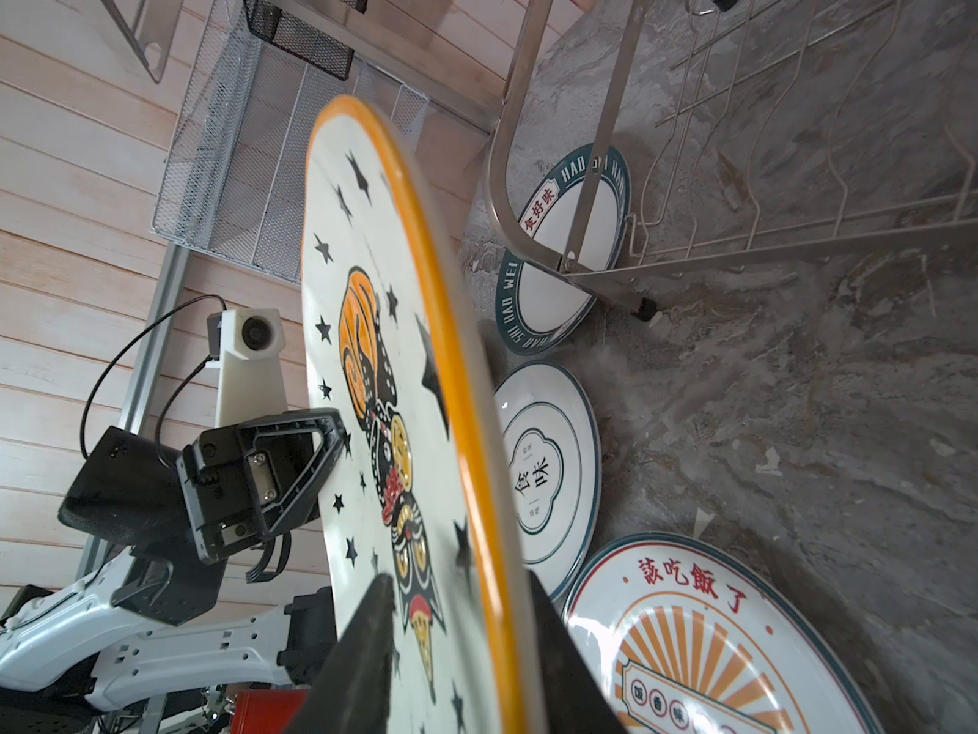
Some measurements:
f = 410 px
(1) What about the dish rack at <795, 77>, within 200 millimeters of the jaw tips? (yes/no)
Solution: no
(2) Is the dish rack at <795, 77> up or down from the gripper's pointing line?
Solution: up
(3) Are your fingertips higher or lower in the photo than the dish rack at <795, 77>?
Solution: lower
